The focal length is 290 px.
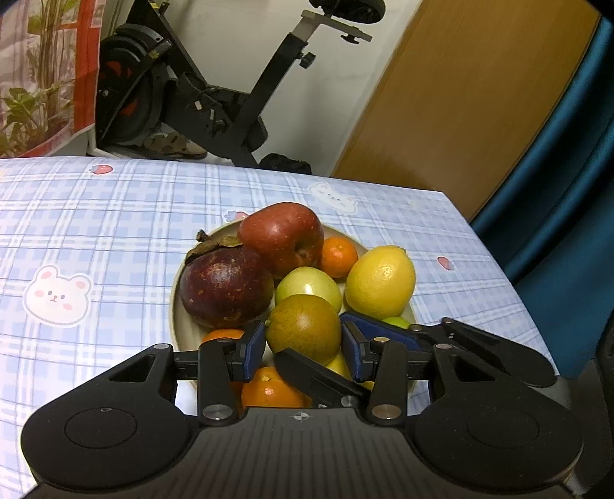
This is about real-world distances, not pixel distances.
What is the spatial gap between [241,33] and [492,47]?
946mm

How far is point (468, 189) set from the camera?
51.7cm

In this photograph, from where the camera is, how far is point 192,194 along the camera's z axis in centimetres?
28.5

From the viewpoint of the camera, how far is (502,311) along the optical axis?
0.344m

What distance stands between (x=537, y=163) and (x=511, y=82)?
173mm

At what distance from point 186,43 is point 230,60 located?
8.77 inches

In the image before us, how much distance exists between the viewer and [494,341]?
14.6 centimetres

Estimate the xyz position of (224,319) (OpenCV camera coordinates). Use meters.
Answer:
(-0.046, 0.036, 0.165)

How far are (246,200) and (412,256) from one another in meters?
0.211

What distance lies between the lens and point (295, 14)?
2.590ft

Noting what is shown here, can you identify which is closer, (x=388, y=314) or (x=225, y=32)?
(x=388, y=314)

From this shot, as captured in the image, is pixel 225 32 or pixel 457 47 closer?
pixel 457 47

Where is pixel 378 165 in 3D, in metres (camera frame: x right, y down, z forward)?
(0.149, -0.185, 0.537)

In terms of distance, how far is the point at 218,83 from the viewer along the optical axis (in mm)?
1020

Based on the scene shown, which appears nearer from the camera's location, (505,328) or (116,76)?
(505,328)

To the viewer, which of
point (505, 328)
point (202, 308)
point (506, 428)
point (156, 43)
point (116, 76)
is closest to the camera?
point (506, 428)

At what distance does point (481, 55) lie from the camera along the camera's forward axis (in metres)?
0.330

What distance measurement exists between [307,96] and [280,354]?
1133 millimetres

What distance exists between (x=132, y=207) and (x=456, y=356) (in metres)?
0.284

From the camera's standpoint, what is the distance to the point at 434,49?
1.154 ft

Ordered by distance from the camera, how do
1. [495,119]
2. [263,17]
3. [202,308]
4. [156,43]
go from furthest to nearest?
[263,17] > [156,43] > [495,119] > [202,308]

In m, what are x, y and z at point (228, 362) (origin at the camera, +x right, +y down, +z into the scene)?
(-0.027, 0.037, 0.099)

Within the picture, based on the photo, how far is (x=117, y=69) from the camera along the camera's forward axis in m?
0.707
